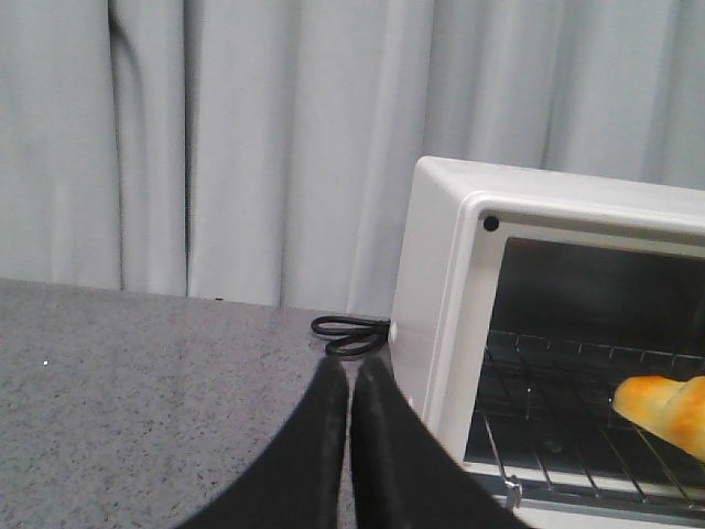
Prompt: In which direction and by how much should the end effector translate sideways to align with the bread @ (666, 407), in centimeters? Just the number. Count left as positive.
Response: -17.5

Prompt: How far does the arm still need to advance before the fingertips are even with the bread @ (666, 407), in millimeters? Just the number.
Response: 151

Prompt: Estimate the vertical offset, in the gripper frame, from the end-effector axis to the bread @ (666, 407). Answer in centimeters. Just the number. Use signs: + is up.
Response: -11.9

